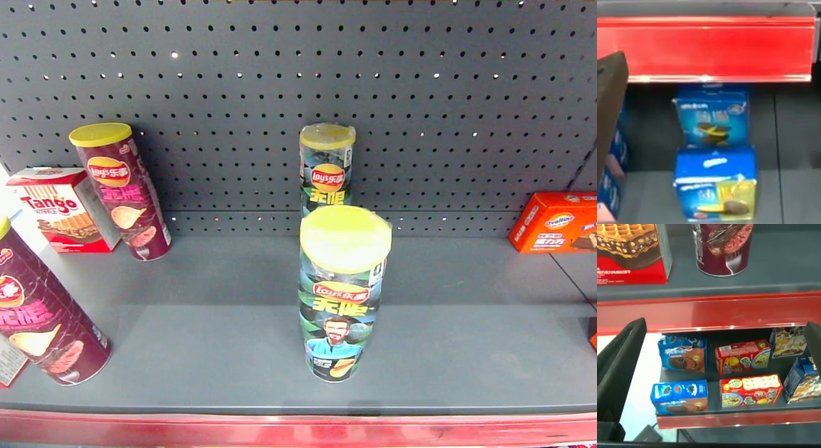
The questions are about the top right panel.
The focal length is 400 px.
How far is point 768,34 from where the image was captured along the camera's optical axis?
0.228m

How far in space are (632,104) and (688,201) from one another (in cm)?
24.0

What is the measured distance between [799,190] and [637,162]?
25.0 centimetres

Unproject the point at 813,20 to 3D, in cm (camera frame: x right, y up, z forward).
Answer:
(6.1, 5.4, 22.2)

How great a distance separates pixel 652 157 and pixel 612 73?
1.741 feet

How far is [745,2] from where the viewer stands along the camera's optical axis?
227mm

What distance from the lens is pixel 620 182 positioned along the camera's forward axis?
23.88 inches

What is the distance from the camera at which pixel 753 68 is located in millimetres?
242

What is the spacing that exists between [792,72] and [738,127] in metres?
0.330

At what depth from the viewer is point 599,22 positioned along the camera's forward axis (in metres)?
0.237

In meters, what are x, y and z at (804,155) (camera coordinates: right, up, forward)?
(0.149, -0.067, 0.607)

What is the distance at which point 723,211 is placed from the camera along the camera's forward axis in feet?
1.766

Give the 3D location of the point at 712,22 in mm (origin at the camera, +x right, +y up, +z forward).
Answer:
(3, 52, 228)

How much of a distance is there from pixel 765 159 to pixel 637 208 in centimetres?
20.0

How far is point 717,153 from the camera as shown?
478 millimetres

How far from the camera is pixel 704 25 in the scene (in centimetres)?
23.0

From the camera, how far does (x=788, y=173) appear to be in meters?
0.595

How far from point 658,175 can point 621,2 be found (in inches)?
16.27
